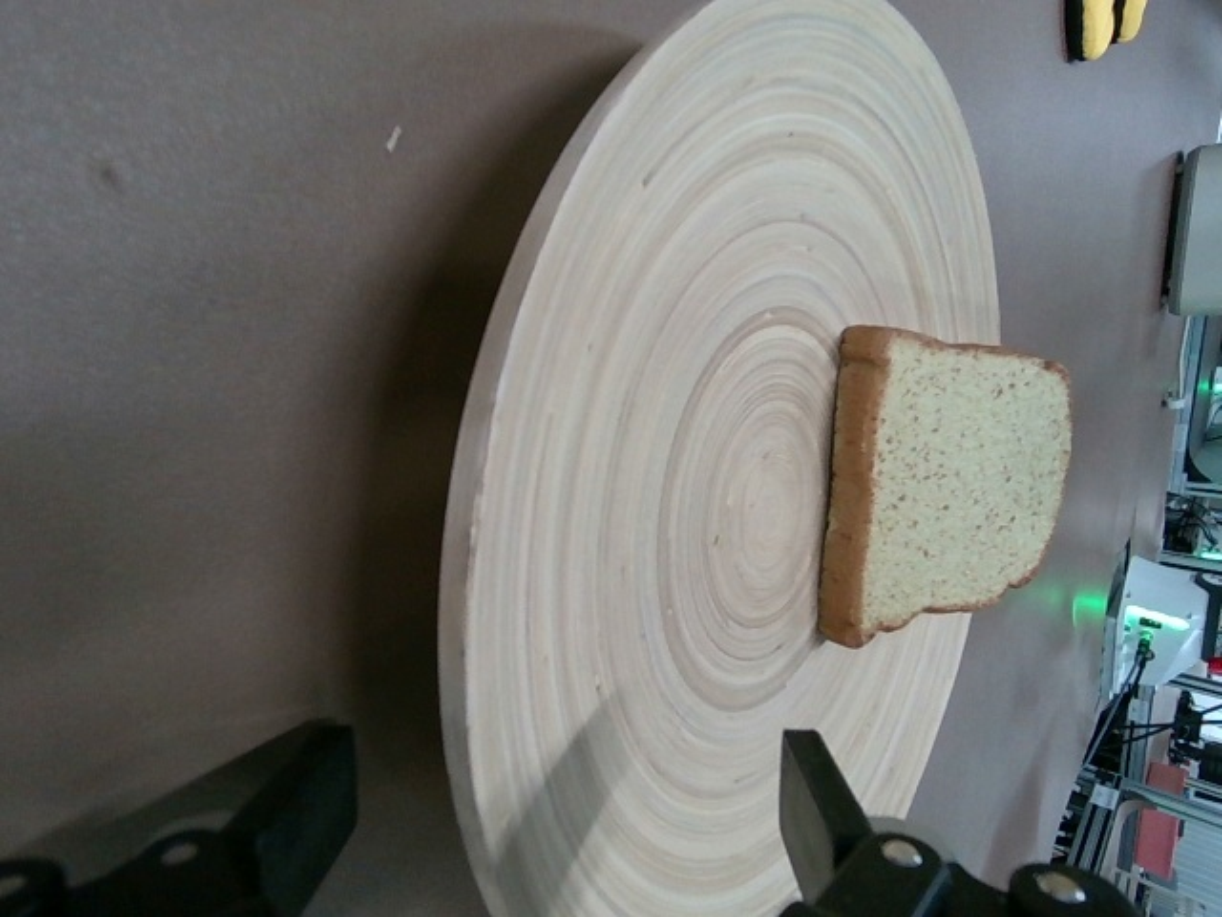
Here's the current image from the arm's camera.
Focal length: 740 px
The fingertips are 22 millimetres off the table.
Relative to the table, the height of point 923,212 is 31 millimetres.
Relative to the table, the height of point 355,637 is 0 millimetres.
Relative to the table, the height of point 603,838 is 26 millimetres.
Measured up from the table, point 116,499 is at 0 millimetres.
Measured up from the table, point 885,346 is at 30 millimetres.
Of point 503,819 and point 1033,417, point 1033,417 is higher.
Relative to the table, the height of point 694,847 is 21 millimetres.
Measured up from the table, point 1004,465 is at 54 millimetres.
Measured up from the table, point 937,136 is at 37 millimetres.
